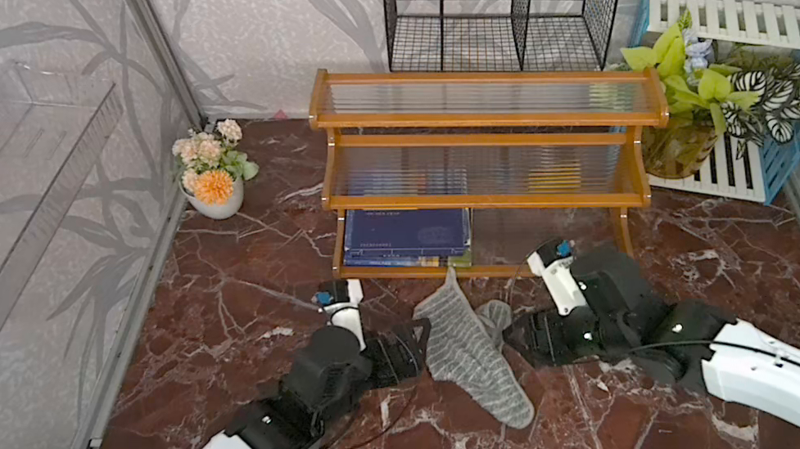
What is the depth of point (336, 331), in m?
0.664
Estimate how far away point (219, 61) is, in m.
1.162
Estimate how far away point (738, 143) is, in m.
0.903
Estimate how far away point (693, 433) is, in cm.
84.7
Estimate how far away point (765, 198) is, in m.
1.087
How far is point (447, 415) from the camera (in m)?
0.861
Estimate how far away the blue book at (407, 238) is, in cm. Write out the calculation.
Endpoints: (342, 238), (472, 238)
Physical size ≈ 21.6 cm
Size in pixels = 472 - 342 = 130 px
Focal length ≈ 600 px
Depth = focal length * physical size / size in pixels = 600 * 21.6 / 130 = 99.7 cm
